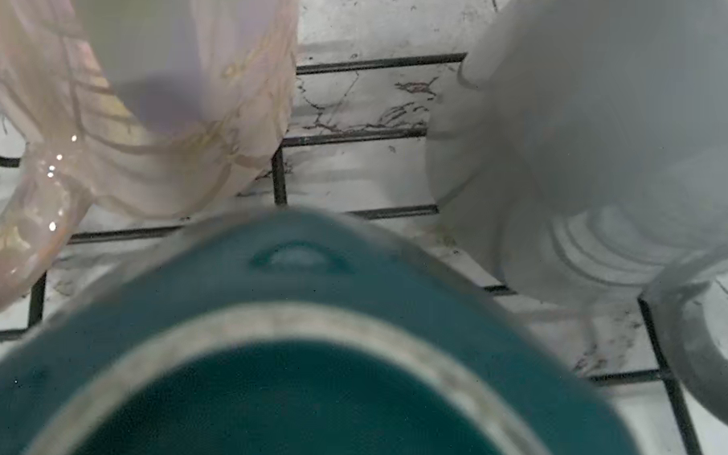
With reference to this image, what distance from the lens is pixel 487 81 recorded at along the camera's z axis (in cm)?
13.9

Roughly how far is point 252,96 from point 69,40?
4.9cm

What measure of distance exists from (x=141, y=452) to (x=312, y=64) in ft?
0.557

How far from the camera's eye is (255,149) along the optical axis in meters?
0.145

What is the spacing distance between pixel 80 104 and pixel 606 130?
0.100m

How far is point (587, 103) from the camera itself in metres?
0.111

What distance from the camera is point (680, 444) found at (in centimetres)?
20.2

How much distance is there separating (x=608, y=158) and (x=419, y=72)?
116 mm

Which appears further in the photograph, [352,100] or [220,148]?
[352,100]

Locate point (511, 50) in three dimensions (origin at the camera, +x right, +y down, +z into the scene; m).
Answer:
(0.034, -0.039, 0.127)

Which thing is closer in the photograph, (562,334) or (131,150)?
(131,150)

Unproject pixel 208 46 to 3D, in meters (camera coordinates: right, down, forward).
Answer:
(-0.028, -0.030, 0.091)

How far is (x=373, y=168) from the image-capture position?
0.206 meters

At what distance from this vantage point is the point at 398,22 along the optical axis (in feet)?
0.727

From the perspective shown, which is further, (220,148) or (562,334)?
(562,334)

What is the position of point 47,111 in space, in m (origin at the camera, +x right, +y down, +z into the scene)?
(-0.061, -0.020, 0.094)

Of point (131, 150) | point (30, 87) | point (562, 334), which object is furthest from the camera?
point (562, 334)

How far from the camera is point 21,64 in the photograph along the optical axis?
0.254 feet

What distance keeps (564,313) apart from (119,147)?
158 millimetres

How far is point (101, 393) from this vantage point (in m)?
0.062

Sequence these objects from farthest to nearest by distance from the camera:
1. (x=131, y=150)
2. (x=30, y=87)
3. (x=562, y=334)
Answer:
(x=562, y=334) > (x=131, y=150) > (x=30, y=87)

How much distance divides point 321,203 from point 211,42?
0.113 m

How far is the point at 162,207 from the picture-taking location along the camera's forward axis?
0.478 ft
